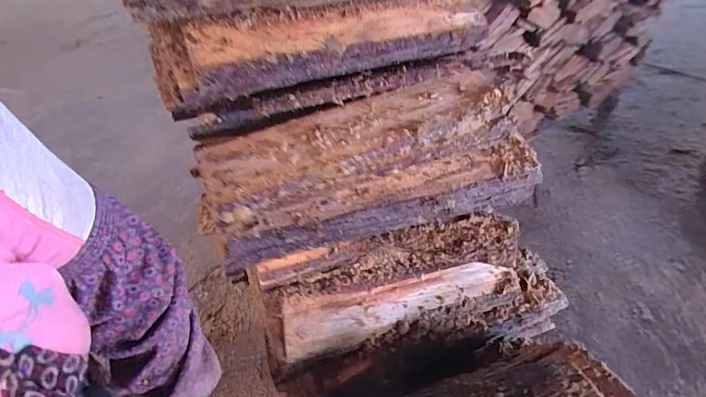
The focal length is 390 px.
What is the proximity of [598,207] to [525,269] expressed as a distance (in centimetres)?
115.5

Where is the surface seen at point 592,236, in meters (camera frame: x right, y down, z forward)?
(0.981, 0.155, 1.599)

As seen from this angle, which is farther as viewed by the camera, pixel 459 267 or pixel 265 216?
pixel 459 267

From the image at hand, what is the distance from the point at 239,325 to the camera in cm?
133.1

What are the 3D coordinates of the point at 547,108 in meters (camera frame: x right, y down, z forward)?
(0.884, -0.407, 1.773)

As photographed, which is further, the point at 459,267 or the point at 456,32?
the point at 459,267

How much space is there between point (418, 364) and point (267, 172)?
448mm

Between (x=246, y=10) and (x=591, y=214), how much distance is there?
1.671 m

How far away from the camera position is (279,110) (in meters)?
0.580

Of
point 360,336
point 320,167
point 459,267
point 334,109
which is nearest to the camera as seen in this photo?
point 320,167

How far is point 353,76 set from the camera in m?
0.616

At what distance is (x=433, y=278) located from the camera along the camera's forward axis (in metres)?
0.756

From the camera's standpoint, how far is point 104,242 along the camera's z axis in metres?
0.329

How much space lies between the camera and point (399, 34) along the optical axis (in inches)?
25.64

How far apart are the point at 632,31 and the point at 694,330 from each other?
1.307m

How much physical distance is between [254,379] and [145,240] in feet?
3.258

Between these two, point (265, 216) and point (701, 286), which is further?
point (701, 286)

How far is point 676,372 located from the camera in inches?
47.74

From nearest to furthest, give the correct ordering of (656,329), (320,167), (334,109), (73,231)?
(73,231) < (320,167) < (334,109) < (656,329)

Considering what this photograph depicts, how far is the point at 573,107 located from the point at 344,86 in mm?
1633

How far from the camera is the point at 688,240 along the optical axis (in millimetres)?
1582

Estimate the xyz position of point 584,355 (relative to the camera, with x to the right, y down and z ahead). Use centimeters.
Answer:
(36.4, 24.8, 61.6)

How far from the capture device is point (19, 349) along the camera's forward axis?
0.740 ft
